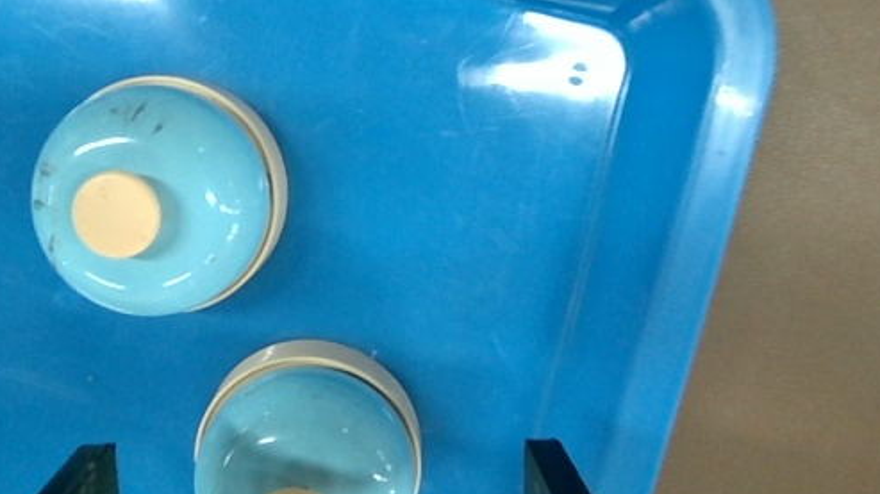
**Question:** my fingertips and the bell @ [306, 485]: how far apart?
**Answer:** 0.9 centimeters

